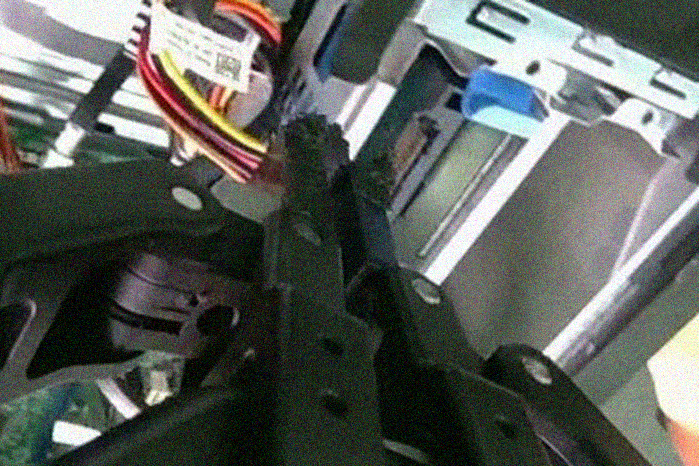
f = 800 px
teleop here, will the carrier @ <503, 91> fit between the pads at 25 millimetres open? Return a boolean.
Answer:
true
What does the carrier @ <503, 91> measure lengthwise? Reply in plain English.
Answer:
Roughly 18 millimetres at its longest.
